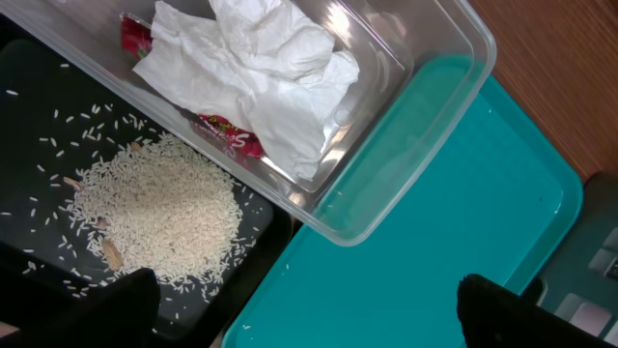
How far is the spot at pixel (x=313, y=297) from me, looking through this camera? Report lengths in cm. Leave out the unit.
33.6
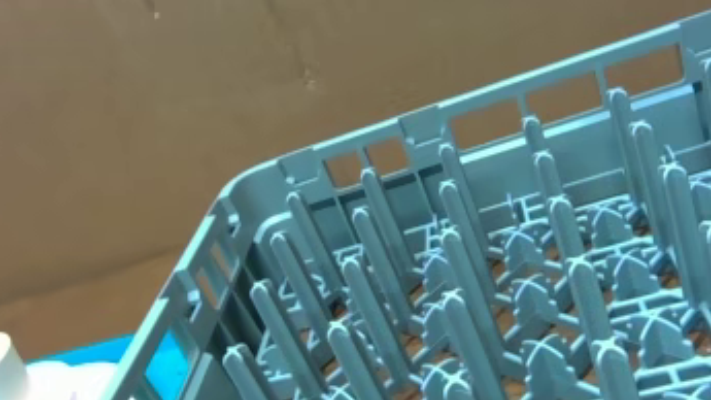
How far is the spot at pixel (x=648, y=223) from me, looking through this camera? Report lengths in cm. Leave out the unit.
41.3
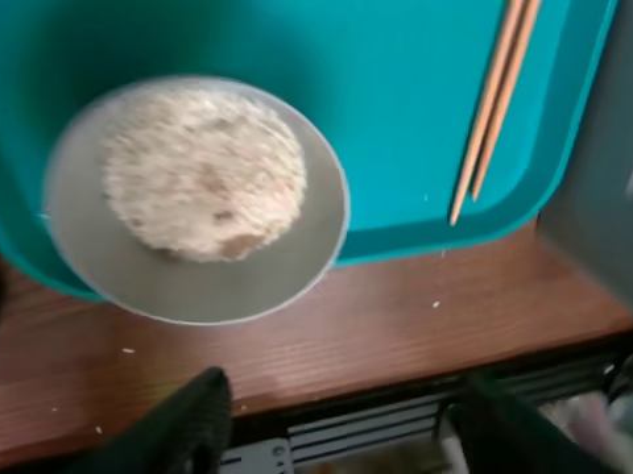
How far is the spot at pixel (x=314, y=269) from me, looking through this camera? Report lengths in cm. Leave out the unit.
21.5
